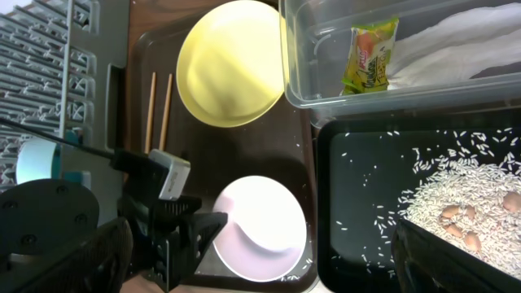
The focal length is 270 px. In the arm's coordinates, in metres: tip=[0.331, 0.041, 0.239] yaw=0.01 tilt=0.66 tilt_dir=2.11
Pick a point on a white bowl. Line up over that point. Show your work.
White bowl: pixel (259, 242)
Spot straight below the gripper: (333, 198)
Gap right in the picture ≈ -0.097 m
Gap up in the picture ≈ -0.060 m
Picture right, in the arm's axes = (cos(yaw), sin(yaw)) = (cos(0.01), sin(0.01)) = (1.000, 0.010)
Picture up, in the arm's axes = (-sin(yaw), cos(yaw)) = (-0.010, 1.000)
Move = gap right * picture right + gap up * picture up = -0.097 * (1.000, 0.010) + (-0.060) * (-0.010, 1.000) = (-0.096, -0.061) m
Target = tip + move = (0.331, 0.041) + (-0.096, -0.061) = (0.235, -0.020) m
Length of the move = sqrt((-0.096)^2 + (-0.061)^2) = 0.114 m
Lined up before the move (within 0.02 m)? 0.114 >= 0.02, so no
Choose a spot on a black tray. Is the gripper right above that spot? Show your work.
Black tray: pixel (348, 198)
Spot straight below the gripper: (333, 198)
Gap right in the picture ≈ 0.017 m
Gap up in the picture ≈ 0.000 m
Picture right, in the arm's axes = (cos(yaw), sin(yaw)) = (cos(0.01), sin(0.01)) = (1.000, 0.010)
Picture up, in the arm's axes = (-sin(yaw), cos(yaw)) = (-0.010, 1.000)
Move = gap right * picture right + gap up * picture up = 0.017 * (1.000, 0.010) + 0.000 * (-0.010, 1.000) = (0.017, 0.000) m
Target = tip + move = (0.331, 0.041) + (0.017, 0.000) = (0.348, 0.041) m
Length of the move = sqrt(0.017^2 + 0.000^2) = 0.017 m
Lined up (within 0.02 m)? 0.017 < 0.02, so yes
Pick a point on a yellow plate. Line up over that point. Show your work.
Yellow plate: pixel (229, 73)
Spot straight below the gripper: (333, 198)
Gap right in the picture ≈ -0.143 m
Gap up in the picture ≈ 0.178 m
Picture right, in the arm's axes = (cos(yaw), sin(yaw)) = (cos(0.01), sin(0.01)) = (1.000, 0.010)
Picture up, in the arm's axes = (-sin(yaw), cos(yaw)) = (-0.010, 1.000)
Move = gap right * picture right + gap up * picture up = -0.143 * (1.000, 0.010) + 0.178 * (-0.010, 1.000) = (-0.145, 0.177) m
Target = tip + move = (0.331, 0.041) + (-0.145, 0.177) = (0.186, 0.218) m
Length of the move = sqrt((-0.145)^2 + 0.177^2) = 0.229 m
Lined up before the move (within 0.02 m)? 0.229 >= 0.02, so no
